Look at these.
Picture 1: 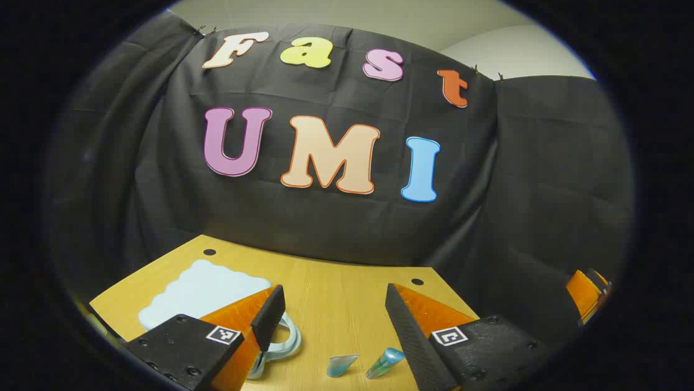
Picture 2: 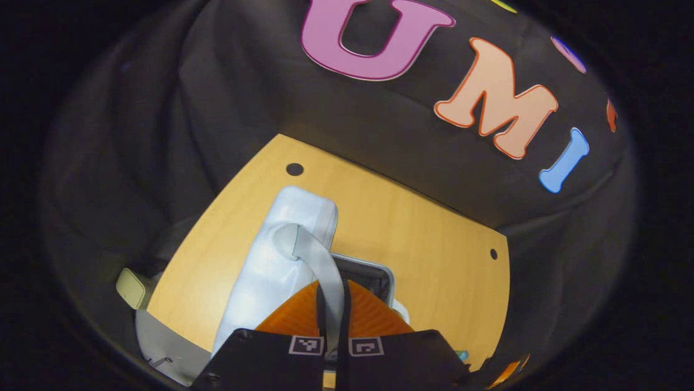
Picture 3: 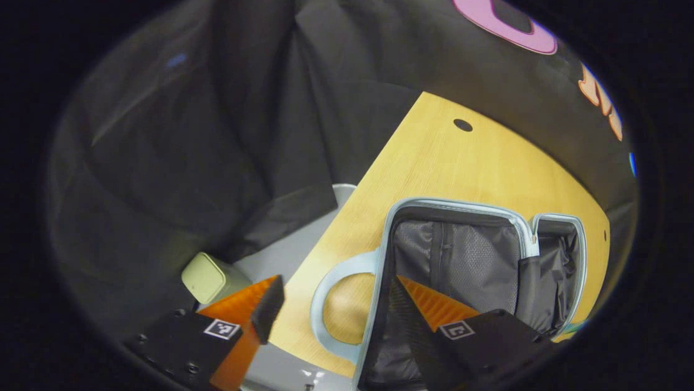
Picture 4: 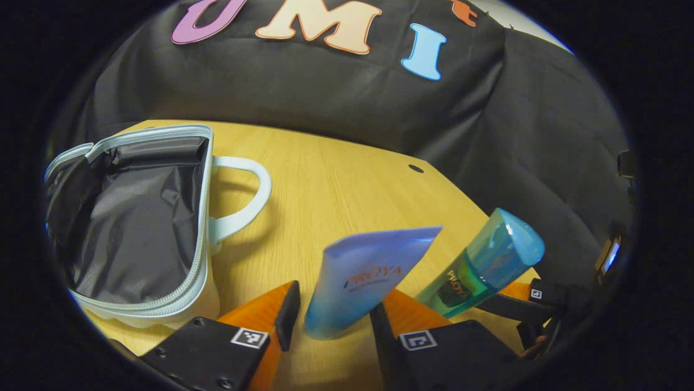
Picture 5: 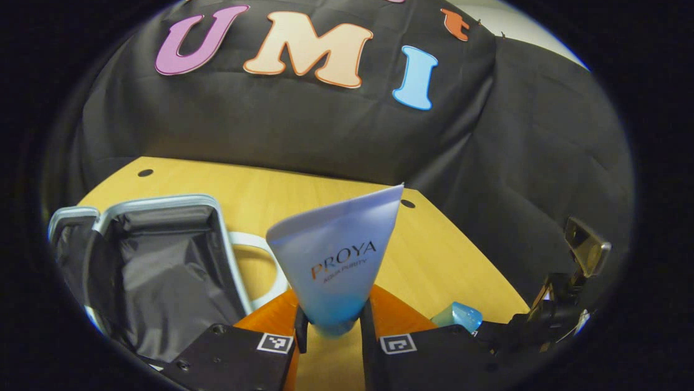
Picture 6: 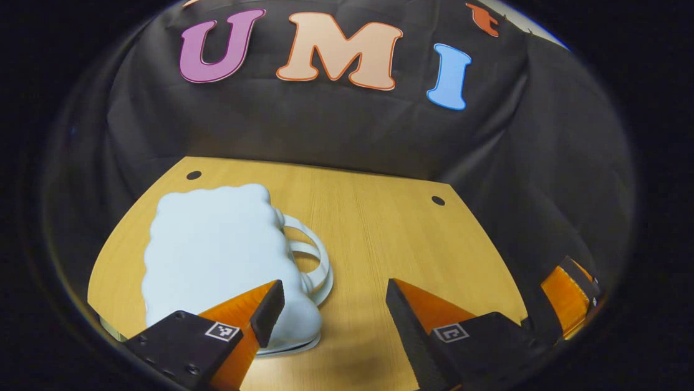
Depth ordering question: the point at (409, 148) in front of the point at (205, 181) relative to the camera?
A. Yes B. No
B
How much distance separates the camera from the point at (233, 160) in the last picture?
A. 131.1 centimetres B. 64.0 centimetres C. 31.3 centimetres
B
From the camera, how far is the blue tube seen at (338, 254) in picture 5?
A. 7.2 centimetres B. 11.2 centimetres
A
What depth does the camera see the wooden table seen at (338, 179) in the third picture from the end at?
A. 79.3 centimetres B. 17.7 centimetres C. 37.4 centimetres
C
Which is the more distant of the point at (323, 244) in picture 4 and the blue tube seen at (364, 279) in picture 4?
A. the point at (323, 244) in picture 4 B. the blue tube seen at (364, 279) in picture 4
A
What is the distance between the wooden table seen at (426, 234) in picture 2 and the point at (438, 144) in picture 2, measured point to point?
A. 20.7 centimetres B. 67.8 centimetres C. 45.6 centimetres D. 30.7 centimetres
D
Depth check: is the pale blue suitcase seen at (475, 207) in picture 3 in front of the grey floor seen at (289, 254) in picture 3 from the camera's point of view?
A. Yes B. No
A
